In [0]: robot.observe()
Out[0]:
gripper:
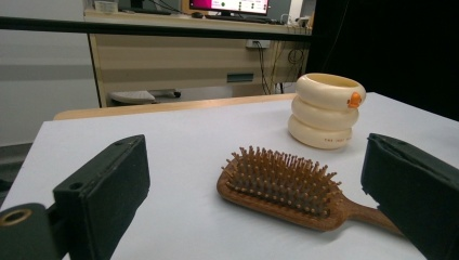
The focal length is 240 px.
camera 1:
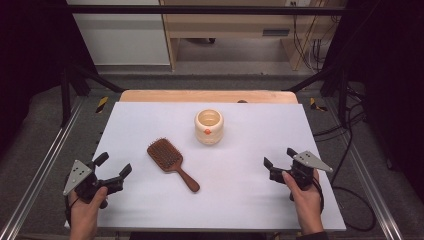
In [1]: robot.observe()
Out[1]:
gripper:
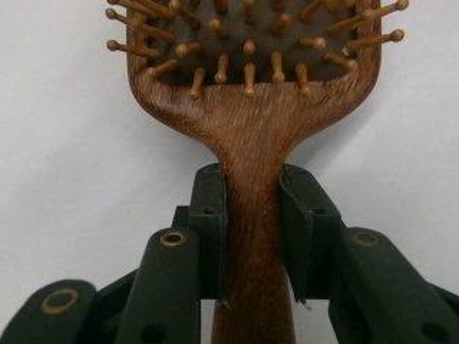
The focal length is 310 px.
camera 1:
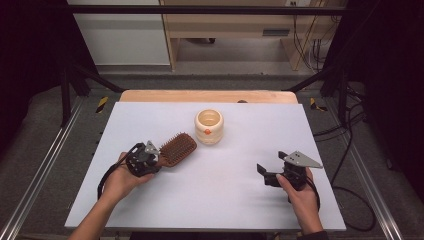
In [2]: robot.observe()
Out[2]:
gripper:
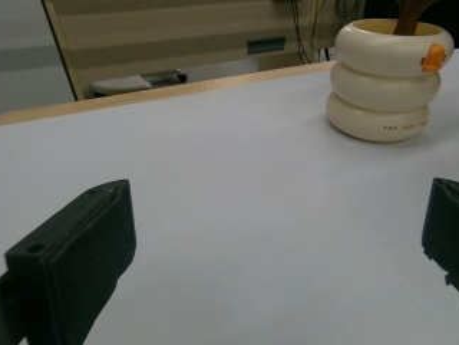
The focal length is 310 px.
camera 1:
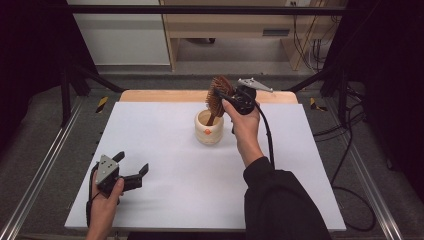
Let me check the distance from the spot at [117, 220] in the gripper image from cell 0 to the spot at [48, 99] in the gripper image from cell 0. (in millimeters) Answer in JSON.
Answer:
{"answer_mm": 1438}
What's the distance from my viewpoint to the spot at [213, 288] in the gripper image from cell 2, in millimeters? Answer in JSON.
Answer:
{"answer_mm": 179}
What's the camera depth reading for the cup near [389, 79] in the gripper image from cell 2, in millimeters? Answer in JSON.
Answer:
{"answer_mm": 266}
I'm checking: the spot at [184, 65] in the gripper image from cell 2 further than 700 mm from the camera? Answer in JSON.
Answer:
{"answer": true}
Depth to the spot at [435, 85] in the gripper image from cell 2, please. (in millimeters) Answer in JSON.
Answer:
{"answer_mm": 273}
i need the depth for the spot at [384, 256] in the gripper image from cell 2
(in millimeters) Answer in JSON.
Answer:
{"answer_mm": 191}
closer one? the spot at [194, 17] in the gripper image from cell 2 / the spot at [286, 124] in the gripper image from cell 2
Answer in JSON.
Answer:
{"answer": "spot at [286, 124] in the gripper image from cell 2"}
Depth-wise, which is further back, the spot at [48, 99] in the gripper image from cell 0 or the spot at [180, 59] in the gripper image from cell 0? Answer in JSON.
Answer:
{"answer": "spot at [180, 59] in the gripper image from cell 0"}
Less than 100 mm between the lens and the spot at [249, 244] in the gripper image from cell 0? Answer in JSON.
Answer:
{"answer": false}
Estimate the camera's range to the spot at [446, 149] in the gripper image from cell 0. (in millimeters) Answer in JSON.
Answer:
{"answer_mm": 404}
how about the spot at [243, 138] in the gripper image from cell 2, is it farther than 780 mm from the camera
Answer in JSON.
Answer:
{"answer": false}
